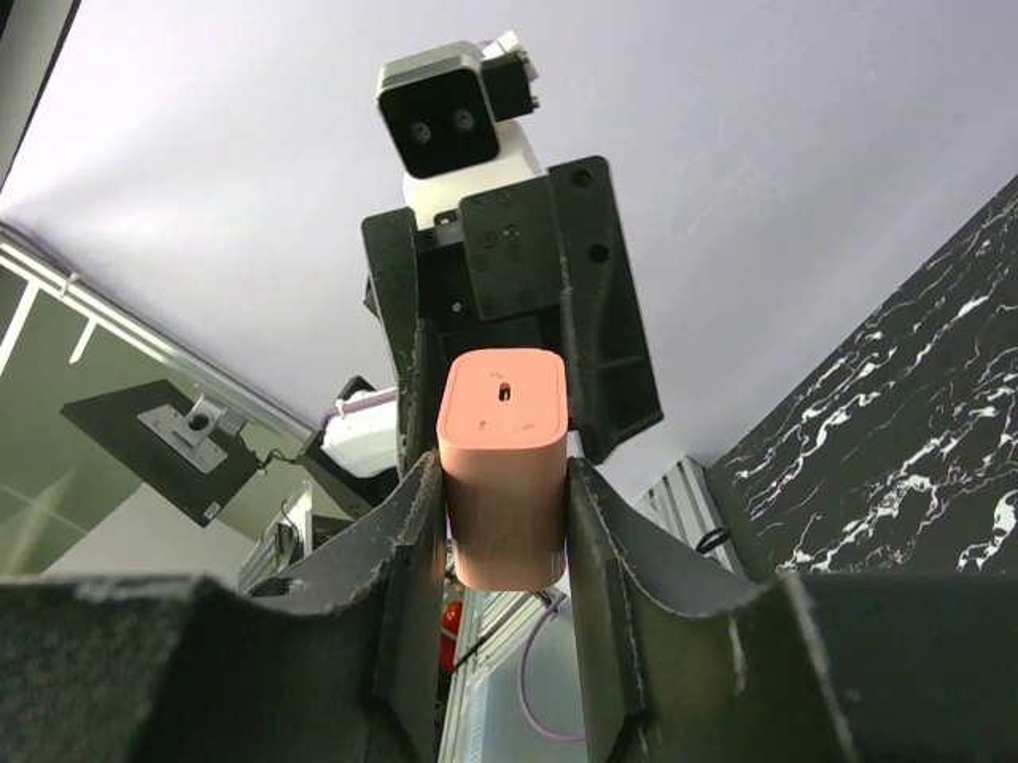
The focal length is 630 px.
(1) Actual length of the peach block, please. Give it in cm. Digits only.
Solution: 5.7
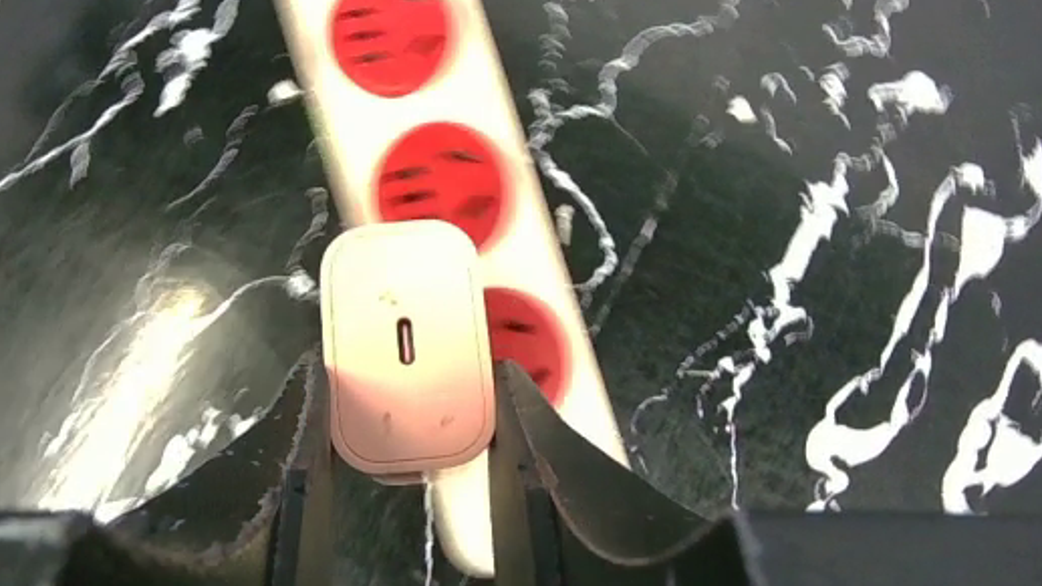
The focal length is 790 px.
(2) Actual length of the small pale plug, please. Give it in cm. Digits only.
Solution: 4.1
